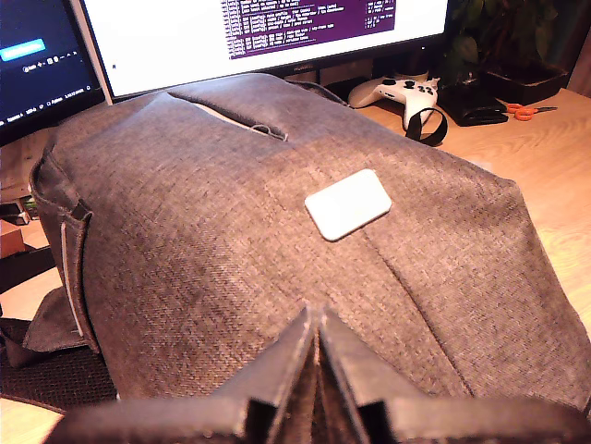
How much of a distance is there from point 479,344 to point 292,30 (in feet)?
1.70

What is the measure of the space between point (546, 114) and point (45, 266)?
2.634 ft

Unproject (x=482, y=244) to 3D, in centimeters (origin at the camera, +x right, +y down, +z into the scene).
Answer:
(8.9, 0.9, 20.6)

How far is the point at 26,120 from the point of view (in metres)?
0.46

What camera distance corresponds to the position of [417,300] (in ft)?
0.64

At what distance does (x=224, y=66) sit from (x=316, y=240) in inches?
17.79

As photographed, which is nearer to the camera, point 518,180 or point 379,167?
point 379,167

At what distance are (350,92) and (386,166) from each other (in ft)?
1.95

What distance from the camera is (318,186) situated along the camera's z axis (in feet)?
0.68

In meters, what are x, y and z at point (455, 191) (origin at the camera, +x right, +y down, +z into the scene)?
(0.076, -0.017, 0.207)

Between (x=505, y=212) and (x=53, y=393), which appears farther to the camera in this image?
(x=53, y=393)

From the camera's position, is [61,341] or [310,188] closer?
[310,188]

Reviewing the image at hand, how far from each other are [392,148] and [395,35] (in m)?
0.52

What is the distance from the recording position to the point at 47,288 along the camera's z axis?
0.45 m

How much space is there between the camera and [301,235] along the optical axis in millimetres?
195

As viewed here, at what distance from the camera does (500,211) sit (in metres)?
0.21

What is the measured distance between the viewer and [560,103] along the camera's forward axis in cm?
76.9

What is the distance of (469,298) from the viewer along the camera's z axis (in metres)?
0.20

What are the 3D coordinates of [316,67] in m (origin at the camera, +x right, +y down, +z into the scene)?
(0.022, -0.241, 0.633)

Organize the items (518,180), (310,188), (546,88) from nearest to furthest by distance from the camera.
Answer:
(310,188) < (518,180) < (546,88)

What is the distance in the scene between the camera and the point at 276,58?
59.7cm

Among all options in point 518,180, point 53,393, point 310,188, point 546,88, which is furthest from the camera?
point 546,88

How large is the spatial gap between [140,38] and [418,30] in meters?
0.43
